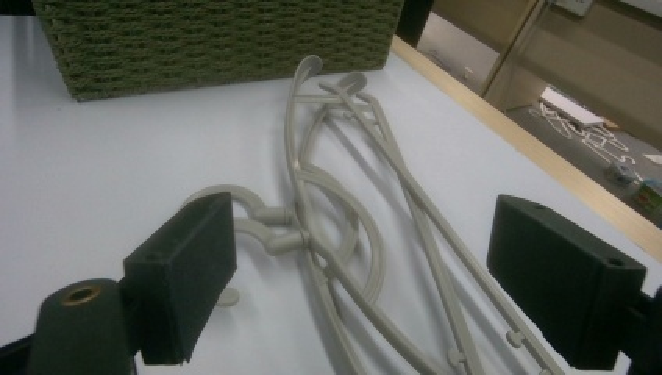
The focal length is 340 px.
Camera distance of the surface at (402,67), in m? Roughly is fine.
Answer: 0.51m
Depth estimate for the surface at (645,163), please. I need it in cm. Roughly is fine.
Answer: 183cm
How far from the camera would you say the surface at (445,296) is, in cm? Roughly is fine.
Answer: 23cm
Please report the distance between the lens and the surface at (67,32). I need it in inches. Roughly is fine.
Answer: 11in
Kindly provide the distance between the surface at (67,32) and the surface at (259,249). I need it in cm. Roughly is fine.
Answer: 24cm
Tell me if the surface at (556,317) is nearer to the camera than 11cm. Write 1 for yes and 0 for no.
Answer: 1
